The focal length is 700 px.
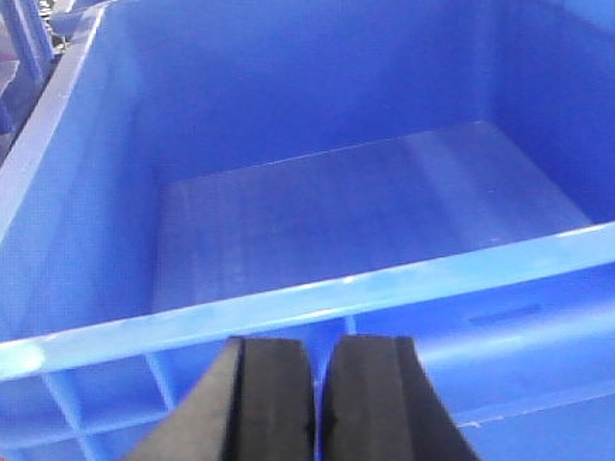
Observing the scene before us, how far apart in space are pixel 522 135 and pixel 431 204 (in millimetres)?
93

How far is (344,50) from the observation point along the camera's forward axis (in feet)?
1.856

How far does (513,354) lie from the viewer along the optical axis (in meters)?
0.194

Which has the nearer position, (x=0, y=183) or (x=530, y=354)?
(x=530, y=354)

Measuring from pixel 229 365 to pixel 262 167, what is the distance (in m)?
0.503

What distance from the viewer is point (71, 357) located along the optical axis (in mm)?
185

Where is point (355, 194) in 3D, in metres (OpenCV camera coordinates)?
(0.037, -0.028, 0.540)

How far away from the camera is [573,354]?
195 millimetres

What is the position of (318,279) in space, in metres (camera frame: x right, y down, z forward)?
(0.008, 0.032, 0.458)

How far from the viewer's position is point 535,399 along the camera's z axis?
0.657 ft

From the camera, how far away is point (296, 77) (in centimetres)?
57.2

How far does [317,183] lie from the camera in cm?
56.5

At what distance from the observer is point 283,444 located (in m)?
0.091

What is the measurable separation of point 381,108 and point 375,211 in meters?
0.119

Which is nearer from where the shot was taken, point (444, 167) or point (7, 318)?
point (7, 318)

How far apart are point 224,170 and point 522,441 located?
1.381 feet

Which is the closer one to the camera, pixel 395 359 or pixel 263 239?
pixel 395 359
